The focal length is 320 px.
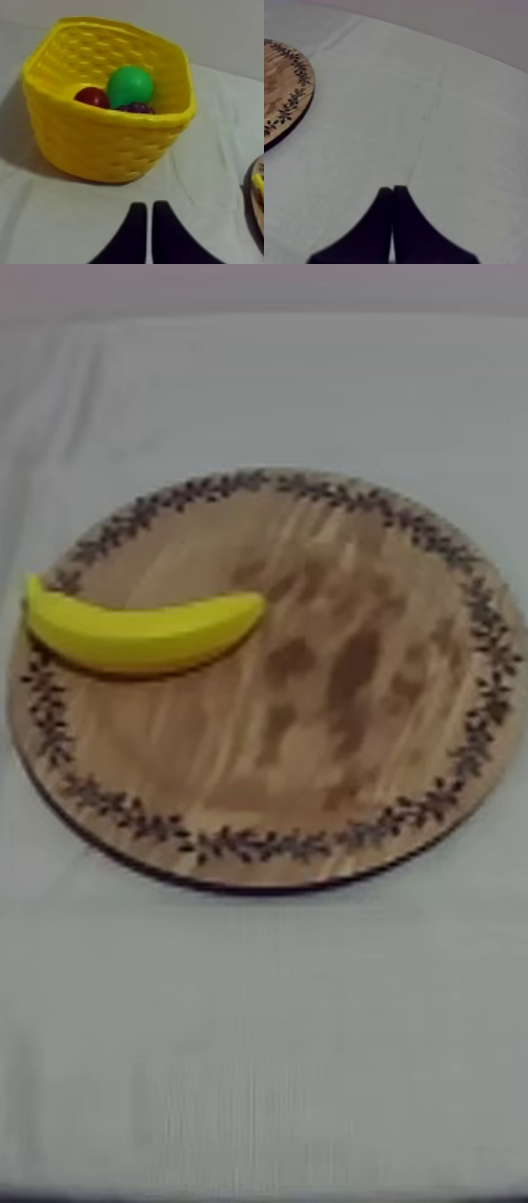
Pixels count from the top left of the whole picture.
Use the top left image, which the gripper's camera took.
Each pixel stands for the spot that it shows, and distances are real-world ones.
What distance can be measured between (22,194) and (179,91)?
21.7 cm

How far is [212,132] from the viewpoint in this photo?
483 millimetres

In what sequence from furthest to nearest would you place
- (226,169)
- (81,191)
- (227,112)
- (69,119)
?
(227,112), (226,169), (81,191), (69,119)

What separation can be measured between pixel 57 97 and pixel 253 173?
268 millimetres

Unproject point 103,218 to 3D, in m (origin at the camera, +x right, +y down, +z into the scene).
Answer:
(-0.030, 0.090, 0.326)

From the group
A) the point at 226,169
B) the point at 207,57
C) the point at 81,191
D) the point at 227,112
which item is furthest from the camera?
the point at 207,57

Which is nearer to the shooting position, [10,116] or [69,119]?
[69,119]

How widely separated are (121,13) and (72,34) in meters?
0.223

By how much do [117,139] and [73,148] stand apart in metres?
0.047

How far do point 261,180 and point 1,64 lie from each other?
456 millimetres

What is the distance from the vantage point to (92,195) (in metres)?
0.348

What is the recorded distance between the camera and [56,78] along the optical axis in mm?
448

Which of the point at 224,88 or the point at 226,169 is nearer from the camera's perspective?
the point at 226,169

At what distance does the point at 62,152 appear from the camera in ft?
1.061

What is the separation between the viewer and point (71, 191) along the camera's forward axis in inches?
13.64

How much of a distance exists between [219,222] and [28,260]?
210 millimetres

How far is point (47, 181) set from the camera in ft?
1.150

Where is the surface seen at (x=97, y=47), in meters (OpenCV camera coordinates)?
(-0.052, -0.125, 0.468)

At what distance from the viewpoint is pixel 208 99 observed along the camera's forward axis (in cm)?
56.4

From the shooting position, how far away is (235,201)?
37.7 cm

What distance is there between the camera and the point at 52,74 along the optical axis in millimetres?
429

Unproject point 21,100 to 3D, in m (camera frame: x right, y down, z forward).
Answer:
(-0.164, -0.046, 0.456)
